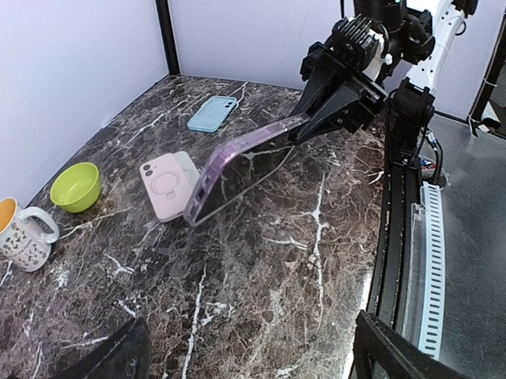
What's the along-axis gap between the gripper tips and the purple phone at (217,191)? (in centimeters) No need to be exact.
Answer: 12 centimeters or so.
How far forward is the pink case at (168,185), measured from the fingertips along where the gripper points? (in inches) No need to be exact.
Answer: Looks like 15 inches.
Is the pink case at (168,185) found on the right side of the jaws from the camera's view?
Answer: No.
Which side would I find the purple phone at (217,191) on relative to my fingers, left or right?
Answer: Pretty sure it's left.
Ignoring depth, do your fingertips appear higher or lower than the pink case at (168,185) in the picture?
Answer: The fingertips are lower in the picture.
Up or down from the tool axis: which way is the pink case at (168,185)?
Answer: It's down in the gripper's frame.
